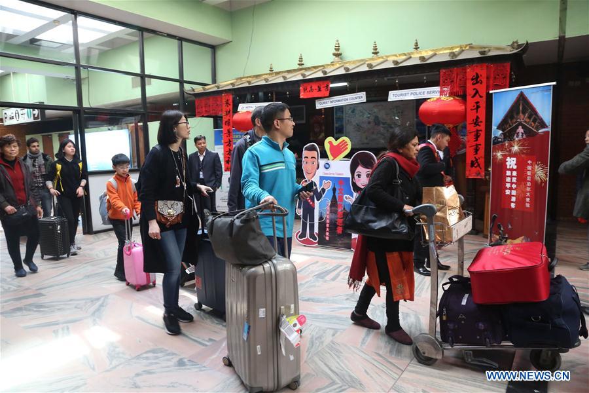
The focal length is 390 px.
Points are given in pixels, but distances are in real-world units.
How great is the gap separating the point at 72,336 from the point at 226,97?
4.86m

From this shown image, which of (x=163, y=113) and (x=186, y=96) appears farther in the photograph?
(x=186, y=96)

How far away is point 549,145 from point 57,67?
690 cm

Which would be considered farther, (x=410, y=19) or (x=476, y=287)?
(x=410, y=19)

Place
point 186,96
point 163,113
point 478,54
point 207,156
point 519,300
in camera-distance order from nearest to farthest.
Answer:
1. point 519,300
2. point 163,113
3. point 478,54
4. point 207,156
5. point 186,96

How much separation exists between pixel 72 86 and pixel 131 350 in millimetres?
5383

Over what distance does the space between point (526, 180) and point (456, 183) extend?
247cm

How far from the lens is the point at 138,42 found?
733 cm

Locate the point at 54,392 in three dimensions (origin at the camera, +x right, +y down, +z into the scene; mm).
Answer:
(-1324, 1079, 2146)

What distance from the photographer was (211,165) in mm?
5969

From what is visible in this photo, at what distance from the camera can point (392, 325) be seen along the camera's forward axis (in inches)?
103

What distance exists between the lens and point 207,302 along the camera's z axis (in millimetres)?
3168

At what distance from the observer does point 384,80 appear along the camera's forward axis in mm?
6680

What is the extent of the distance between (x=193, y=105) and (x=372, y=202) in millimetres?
6796

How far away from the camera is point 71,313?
3240 millimetres

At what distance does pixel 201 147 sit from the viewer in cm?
588

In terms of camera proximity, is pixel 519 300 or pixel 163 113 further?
pixel 163 113

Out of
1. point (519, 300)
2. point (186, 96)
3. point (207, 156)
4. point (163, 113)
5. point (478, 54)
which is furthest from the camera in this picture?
point (186, 96)

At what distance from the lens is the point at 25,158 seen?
559 cm

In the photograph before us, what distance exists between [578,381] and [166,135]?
9.41 feet

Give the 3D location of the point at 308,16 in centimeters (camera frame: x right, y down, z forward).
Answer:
(27, -344, 745)

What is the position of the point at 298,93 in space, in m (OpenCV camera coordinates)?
(0.09, -2.07, 7.87)

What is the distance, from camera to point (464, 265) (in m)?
4.36
